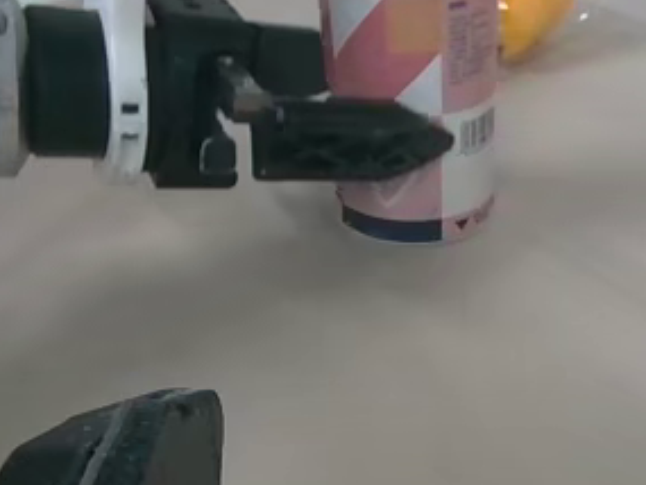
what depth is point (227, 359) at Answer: 28.1 cm.
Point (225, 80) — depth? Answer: 29.9 cm.
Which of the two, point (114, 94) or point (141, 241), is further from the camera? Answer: Point (141, 241).
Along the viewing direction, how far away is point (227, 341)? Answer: 29.0 cm.
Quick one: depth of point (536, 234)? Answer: 34.1 cm.
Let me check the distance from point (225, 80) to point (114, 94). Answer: 3.5 cm.
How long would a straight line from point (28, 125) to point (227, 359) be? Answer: 9.7 cm.
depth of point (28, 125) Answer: 29.7 cm.
